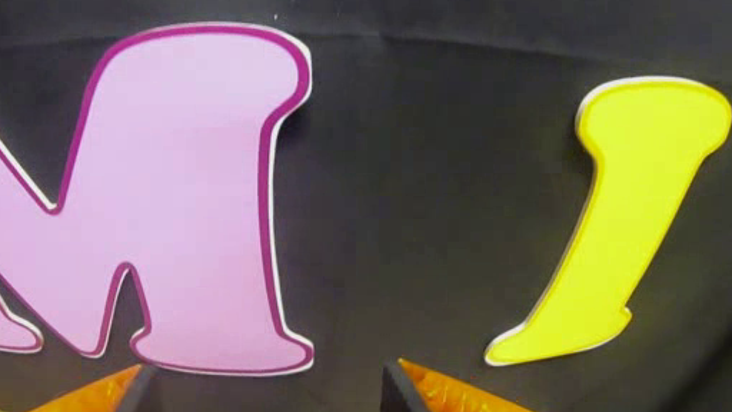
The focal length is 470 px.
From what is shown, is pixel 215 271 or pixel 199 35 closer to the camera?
pixel 199 35

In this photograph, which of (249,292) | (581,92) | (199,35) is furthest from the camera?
(249,292)

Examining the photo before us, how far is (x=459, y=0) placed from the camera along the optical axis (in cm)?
23.0

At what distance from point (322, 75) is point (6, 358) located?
0.427m

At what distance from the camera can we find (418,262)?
308 mm

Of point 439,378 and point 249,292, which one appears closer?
point 439,378

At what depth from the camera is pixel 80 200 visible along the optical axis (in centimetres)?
24.5

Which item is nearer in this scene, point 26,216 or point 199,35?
point 199,35

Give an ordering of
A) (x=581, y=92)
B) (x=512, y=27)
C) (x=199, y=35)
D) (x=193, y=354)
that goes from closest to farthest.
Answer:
(x=199, y=35) → (x=512, y=27) → (x=581, y=92) → (x=193, y=354)

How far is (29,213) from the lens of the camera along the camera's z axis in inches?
9.60

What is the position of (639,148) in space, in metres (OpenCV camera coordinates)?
(0.199, -0.041, 0.284)

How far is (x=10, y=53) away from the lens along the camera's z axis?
0.196m

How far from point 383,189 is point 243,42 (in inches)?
4.91

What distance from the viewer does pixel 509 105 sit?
26.0 cm

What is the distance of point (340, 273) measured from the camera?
0.303 meters

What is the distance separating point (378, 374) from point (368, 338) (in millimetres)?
59

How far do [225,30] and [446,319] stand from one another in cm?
27.6

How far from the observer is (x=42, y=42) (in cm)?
19.8

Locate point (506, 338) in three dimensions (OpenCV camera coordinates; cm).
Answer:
(12.4, 12.7, 36.8)

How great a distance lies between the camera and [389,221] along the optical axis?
0.941 ft

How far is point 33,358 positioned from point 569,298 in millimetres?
485

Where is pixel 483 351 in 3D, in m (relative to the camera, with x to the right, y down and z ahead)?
(0.108, 0.143, 0.378)

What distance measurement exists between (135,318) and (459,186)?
251 mm
